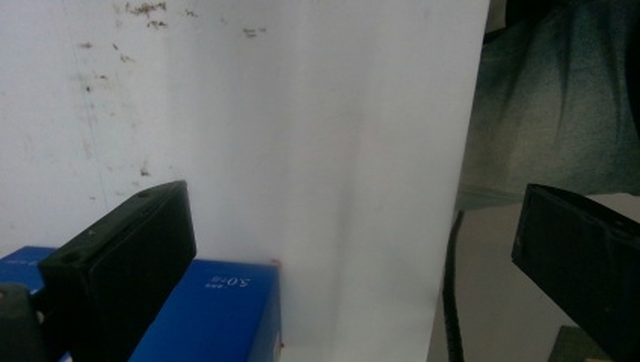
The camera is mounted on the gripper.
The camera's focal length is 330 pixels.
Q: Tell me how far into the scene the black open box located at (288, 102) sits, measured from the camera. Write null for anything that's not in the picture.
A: null
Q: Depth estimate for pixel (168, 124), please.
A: Maybe 26 centimetres.
